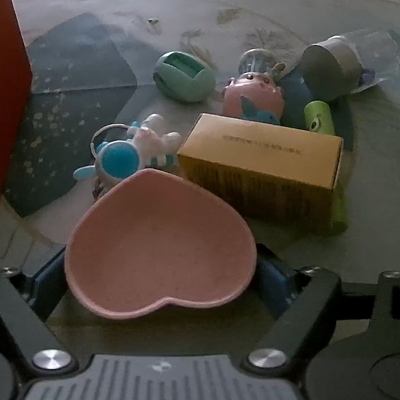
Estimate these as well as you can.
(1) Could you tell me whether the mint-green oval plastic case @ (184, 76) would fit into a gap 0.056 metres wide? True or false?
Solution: True.
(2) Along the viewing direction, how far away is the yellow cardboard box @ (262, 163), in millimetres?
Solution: Approx. 149 millimetres.
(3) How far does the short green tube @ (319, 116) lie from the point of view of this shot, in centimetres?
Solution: Approx. 19.6 centimetres.
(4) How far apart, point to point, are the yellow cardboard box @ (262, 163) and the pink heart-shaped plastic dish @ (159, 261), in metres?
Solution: Approx. 0.058 metres.
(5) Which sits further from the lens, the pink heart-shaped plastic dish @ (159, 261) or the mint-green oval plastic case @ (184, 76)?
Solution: The mint-green oval plastic case.
